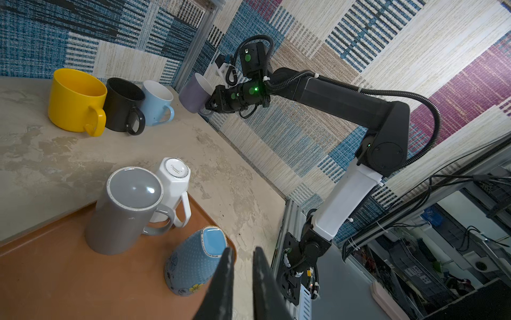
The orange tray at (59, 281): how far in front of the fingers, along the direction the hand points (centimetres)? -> Estimated 8.1 centimetres.
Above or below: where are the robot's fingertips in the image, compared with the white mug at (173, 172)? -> The robot's fingertips appear below the white mug at (173, 172) in the image.
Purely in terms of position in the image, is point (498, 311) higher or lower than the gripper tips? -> Point (498, 311) is lower in the image.
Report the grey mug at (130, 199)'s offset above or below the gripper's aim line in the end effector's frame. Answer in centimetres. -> The gripper's vertical error to the grey mug at (130, 199), expressed in its own frame, is 7.5 centimetres down.
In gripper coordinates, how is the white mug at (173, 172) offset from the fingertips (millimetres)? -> In the end effector's own frame, reaching the white mug at (173, 172) takes a move of 129 millimetres left, 88 millimetres down and 220 millimetres forward.
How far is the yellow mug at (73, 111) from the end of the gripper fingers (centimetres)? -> 44.2 centimetres, roughly.
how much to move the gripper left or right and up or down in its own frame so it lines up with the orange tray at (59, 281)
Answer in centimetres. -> Move the gripper 24.2 centimetres left and 15.8 centimetres down.
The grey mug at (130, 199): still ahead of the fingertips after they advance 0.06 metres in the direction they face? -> yes
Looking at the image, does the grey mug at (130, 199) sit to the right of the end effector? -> no
